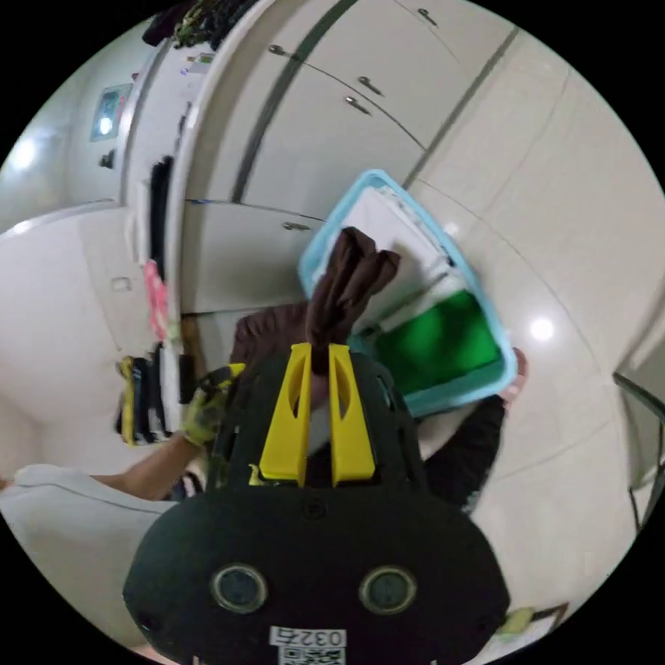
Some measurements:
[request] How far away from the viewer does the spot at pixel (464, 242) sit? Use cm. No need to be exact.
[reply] Close to 49cm.
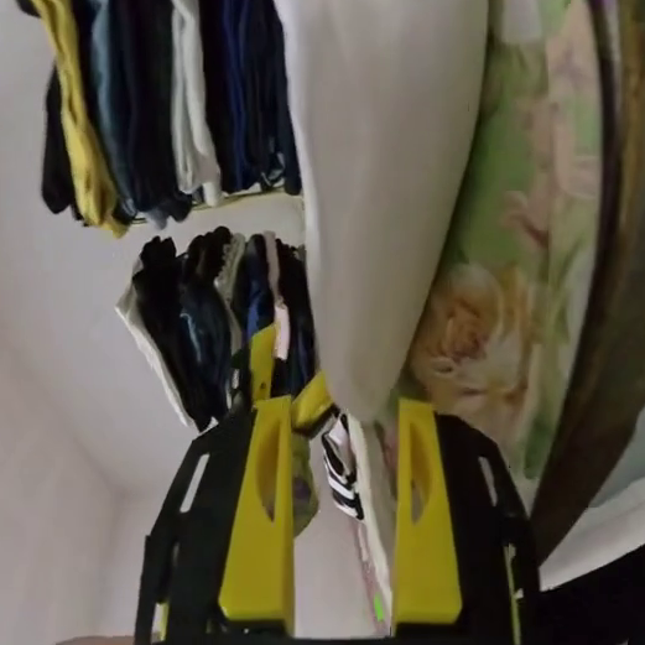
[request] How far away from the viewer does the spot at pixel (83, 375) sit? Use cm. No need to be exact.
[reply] Close to 168cm.
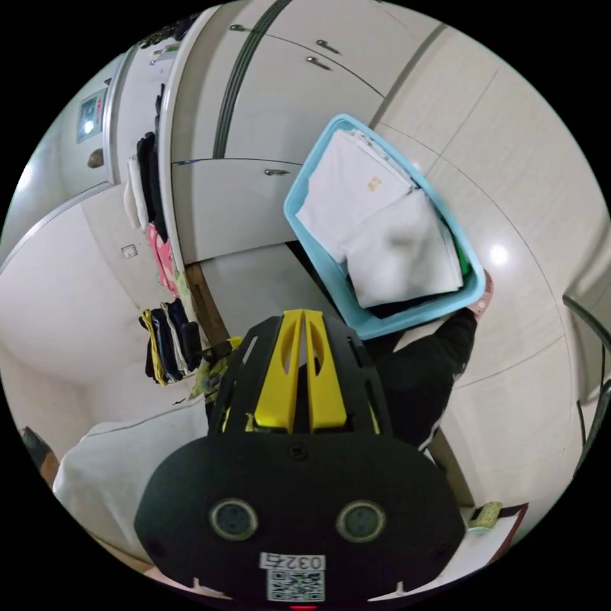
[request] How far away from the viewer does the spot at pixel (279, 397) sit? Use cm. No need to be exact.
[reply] Close to 6cm.
